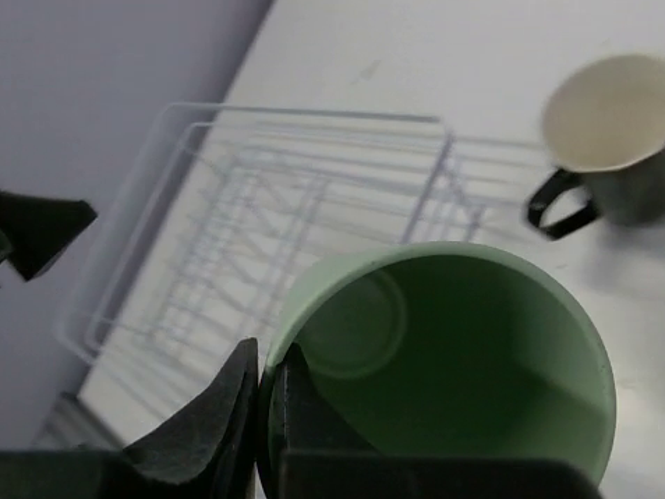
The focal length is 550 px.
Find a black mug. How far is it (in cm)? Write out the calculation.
Location: (618, 124)
Endpoints: (606, 218), (615, 57)
Span in pixels = √((615 − 606)² + (218 − 57)²) = 161 px
Actual span ≈ 10.4 cm
Depth = focal length × actual span ÷ span in pixels = 550 × 10.4 ÷ 161 = 35.5 cm
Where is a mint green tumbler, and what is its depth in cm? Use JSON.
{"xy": [448, 347], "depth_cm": 20.3}
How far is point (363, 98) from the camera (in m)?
0.618
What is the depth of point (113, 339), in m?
0.750
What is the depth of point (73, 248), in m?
0.749
